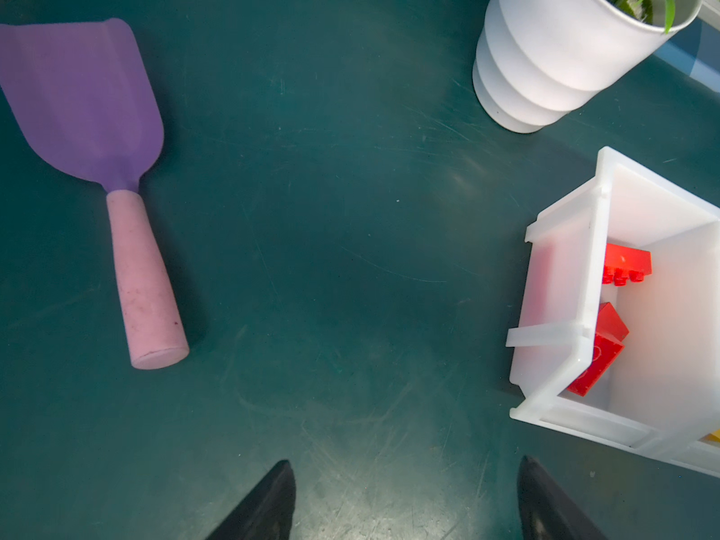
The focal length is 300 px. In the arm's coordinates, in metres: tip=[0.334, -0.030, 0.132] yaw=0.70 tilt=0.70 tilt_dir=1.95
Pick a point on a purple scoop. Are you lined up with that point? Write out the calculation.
Purple scoop: at (86, 102)
Going straight down, the gripper lands at: (355, 408)
Gap right in the picture ≈ -0.169 m
Gap up in the picture ≈ 0.178 m
Picture right, in the arm's axes = (cos(yaw), sin(yaw)) = (cos(0.70), sin(0.70)) = (0.765, 0.644)
Picture up, in the arm's axes = (-sin(yaw), cos(yaw)) = (-0.644, 0.765)
Move = gap right × picture right + gap up × picture up = -0.169 × (0.765, 0.644) + 0.178 × (-0.644, 0.765) = (-0.244, 0.027) m
Target = tip + move = (0.334, -0.030) + (-0.244, 0.027) = (0.090, -0.003) m
Distance to move = √((-0.244)² + 0.027²) = 0.245 m
Lined up (within 0.02 m)? 0.245 ≥ 0.02, so no
